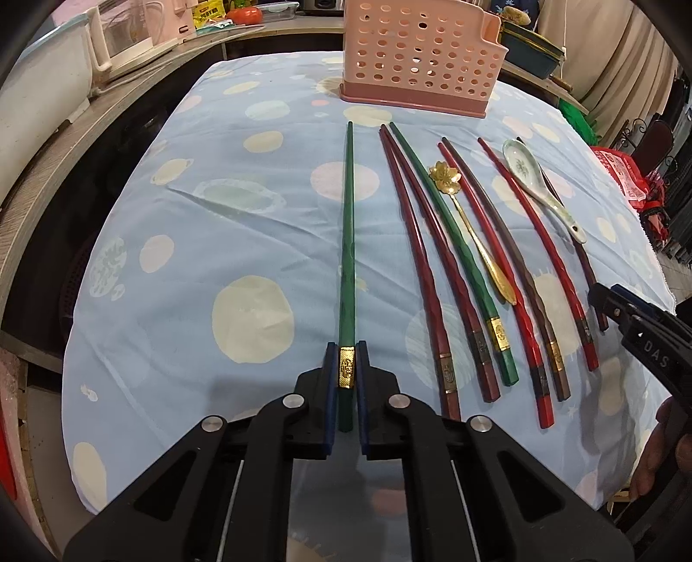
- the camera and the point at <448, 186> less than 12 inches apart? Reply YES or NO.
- YES
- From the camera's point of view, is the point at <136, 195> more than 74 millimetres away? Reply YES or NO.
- YES
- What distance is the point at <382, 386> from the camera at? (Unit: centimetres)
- Approx. 8.7 centimetres
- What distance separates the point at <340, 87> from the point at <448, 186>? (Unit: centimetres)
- Approx. 20.0 centimetres
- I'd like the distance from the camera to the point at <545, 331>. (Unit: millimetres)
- Approx. 131 millimetres
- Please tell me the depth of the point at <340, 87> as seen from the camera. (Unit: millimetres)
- Approx. 261 millimetres
